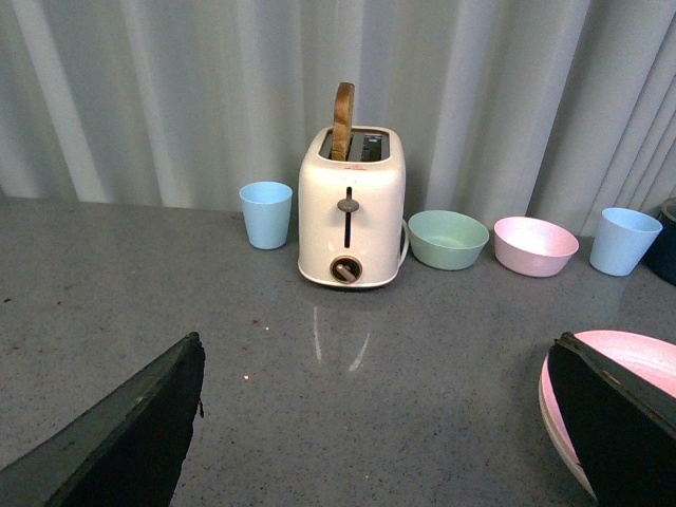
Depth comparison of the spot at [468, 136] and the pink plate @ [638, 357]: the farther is the spot at [468, 136].
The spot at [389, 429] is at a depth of thirty-eight centimetres.
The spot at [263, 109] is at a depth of sixty-five centimetres.
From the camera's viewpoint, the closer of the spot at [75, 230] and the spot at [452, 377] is the spot at [452, 377].
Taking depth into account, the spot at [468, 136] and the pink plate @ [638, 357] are forty centimetres apart.
